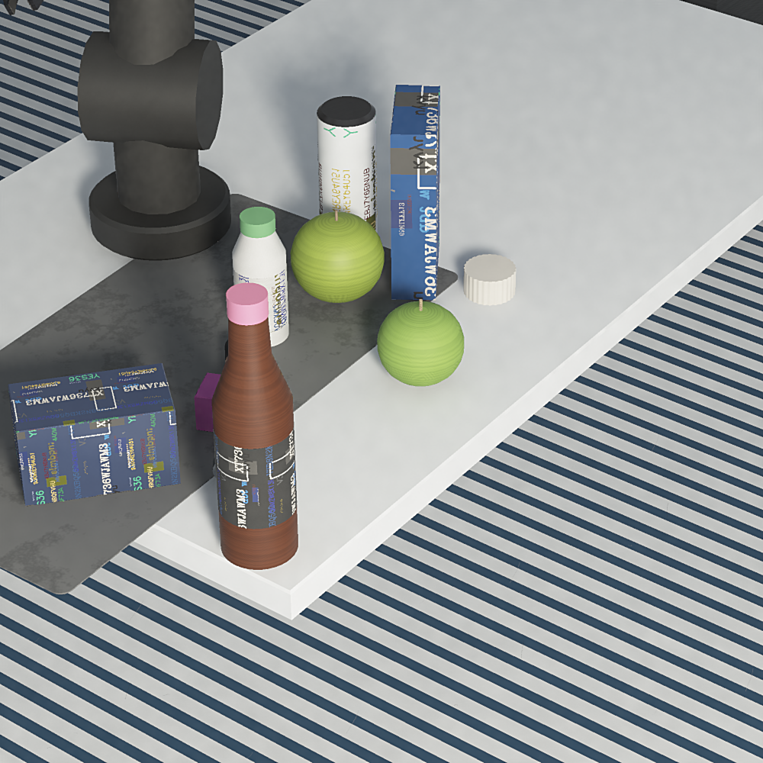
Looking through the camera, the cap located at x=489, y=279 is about 2.08 metres away.
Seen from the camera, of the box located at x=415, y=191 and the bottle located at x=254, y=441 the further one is the box.
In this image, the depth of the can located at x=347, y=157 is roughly 2.11 metres.
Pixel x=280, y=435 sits 1.73 metres from the camera.
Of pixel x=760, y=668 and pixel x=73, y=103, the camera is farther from pixel x=73, y=103.
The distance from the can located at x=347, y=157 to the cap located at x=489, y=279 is 0.17 metres.
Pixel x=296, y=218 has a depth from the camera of 2.21 metres.
